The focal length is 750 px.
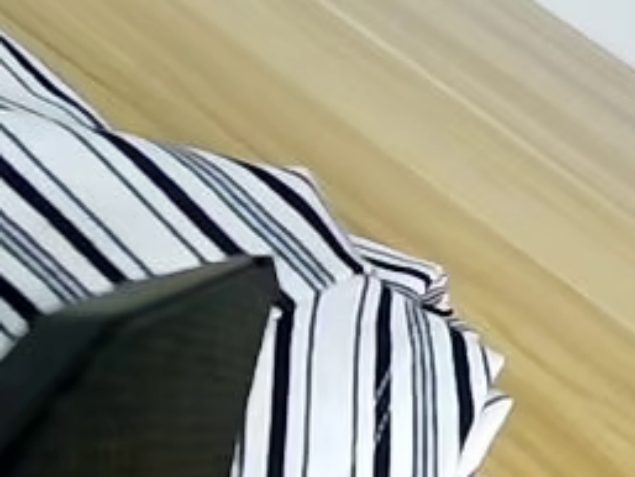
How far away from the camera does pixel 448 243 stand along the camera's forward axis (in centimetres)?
32.6

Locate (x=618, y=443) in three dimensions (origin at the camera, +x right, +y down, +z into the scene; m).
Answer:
(0.116, 0.080, 0.278)

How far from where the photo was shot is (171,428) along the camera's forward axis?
0.081 metres

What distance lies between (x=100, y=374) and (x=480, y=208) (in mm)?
306

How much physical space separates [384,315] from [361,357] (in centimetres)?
1.6

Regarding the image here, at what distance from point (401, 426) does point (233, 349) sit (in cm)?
11.8

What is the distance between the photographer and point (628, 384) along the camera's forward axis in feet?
1.003

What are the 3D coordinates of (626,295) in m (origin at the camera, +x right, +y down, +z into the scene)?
(0.153, 0.029, 0.354)

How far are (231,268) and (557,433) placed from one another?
21.3 centimetres

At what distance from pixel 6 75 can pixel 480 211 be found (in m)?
0.204

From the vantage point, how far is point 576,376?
0.297 meters

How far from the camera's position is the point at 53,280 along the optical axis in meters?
0.209

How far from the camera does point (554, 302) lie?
1.074 feet

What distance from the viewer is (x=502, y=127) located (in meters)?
0.432

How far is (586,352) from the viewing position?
0.311 meters

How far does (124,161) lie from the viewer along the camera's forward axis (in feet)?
0.764

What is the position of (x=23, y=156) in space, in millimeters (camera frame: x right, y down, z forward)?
(-78, -22, 222)
